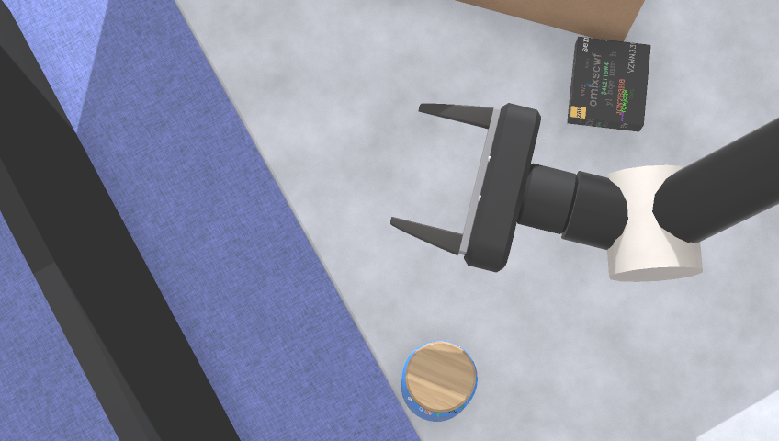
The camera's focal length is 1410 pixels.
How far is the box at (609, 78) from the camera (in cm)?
136.1
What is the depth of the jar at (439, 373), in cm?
125.1
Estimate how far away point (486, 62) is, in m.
1.372
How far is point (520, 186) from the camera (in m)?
1.162
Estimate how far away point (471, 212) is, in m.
1.173
